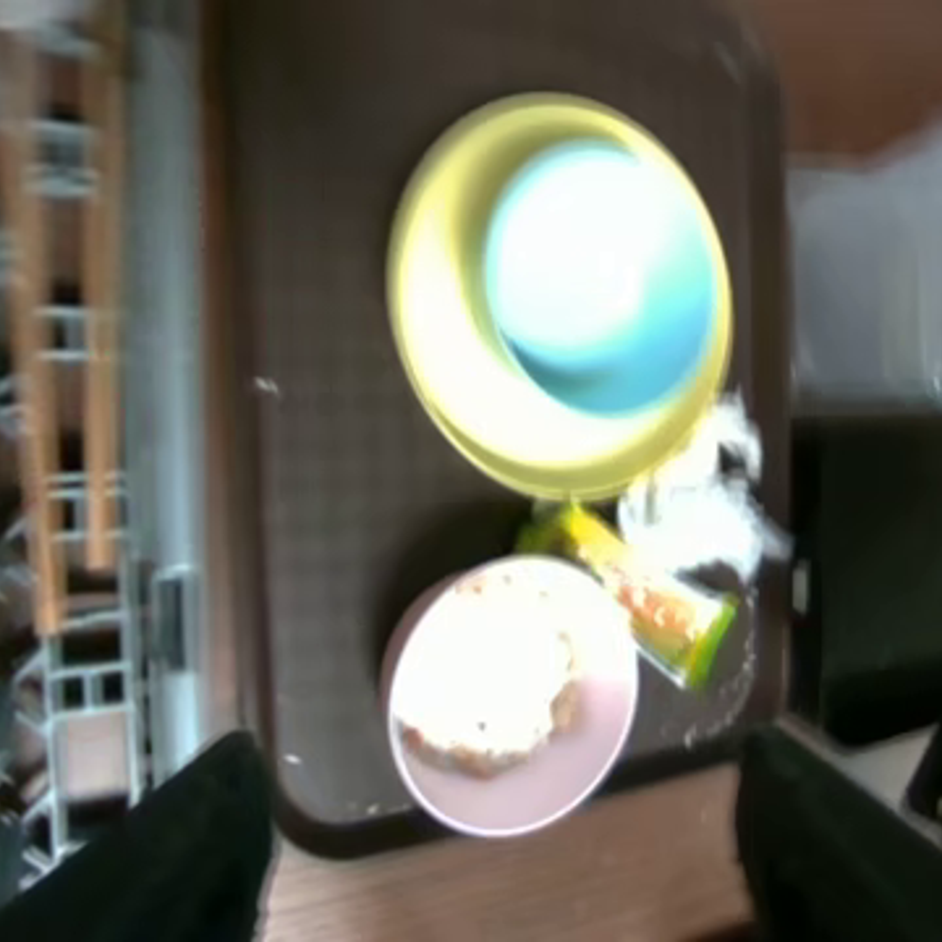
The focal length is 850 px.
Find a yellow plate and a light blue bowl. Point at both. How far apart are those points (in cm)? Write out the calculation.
Yellow plate: at (558, 453), depth ≈ 41.4 cm
Light blue bowl: at (600, 262), depth ≈ 42.1 cm
Difference in the image plane ≈ 9.7 cm
Depth difference = 42.1 - 41.4 = 0.7 cm
Straight-line distance = √(difference in the image plane² + depth difference²) = √(9.7² + 0.7²) = 9.7 cm
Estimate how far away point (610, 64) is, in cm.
42.4
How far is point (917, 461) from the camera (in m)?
0.537
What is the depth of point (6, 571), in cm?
30.7
